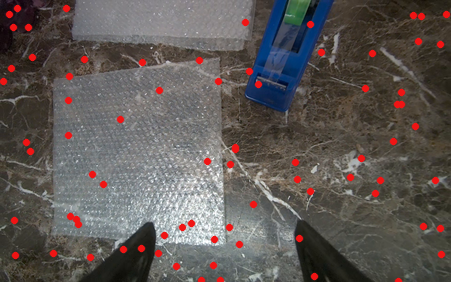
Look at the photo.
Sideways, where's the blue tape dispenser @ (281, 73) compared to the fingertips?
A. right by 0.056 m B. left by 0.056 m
A
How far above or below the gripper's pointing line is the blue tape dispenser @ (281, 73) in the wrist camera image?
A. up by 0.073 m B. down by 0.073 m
A
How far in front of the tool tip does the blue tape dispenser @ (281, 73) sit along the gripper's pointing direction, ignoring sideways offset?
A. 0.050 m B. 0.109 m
B
